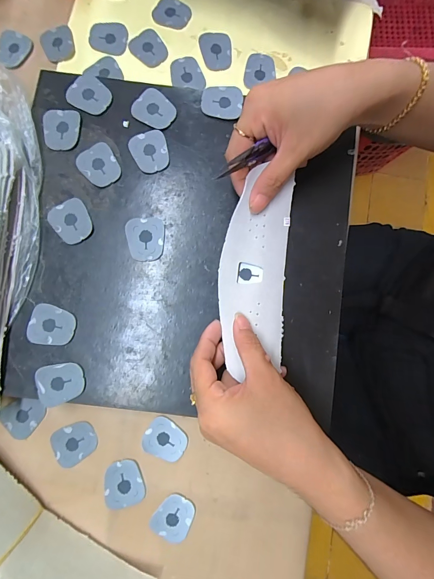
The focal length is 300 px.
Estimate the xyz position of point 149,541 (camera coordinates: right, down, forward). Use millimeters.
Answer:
(-59, 223, 263)

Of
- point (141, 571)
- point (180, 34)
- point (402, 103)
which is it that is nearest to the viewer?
point (402, 103)

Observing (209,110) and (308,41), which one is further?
(308,41)

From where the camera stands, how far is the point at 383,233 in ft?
1.583

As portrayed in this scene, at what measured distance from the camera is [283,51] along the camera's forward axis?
31.4 centimetres

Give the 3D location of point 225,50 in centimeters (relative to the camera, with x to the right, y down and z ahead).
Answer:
(0.9, -24.9, 31.1)

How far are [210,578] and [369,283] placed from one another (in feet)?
1.231

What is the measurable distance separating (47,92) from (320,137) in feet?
0.832

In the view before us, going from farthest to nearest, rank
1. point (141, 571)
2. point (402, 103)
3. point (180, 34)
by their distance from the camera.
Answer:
point (180, 34) > point (141, 571) > point (402, 103)

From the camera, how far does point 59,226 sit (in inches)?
10.48

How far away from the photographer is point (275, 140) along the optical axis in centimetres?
22.9

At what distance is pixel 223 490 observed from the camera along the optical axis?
26.8 cm

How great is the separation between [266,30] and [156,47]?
11.7 cm

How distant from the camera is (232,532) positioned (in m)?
0.264

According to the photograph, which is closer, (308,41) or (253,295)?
(253,295)

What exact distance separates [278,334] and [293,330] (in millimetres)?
22

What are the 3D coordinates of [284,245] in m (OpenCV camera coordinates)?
(0.059, -0.039, 0.262)

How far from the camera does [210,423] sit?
19.2cm

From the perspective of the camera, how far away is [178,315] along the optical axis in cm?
26.3

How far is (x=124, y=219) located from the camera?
26.9 centimetres

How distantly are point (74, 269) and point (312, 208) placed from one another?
22.3 centimetres

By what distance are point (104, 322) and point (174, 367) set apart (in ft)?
0.237

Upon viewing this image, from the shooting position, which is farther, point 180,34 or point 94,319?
point 180,34
